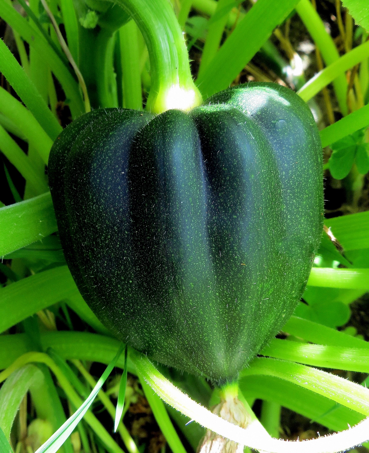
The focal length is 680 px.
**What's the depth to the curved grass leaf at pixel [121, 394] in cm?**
29.1

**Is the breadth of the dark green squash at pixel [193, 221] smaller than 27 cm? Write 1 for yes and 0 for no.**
1

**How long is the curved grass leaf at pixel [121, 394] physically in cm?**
3.6

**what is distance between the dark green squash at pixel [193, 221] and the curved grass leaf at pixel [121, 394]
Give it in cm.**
8.1

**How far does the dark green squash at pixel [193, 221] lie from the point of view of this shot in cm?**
28.2

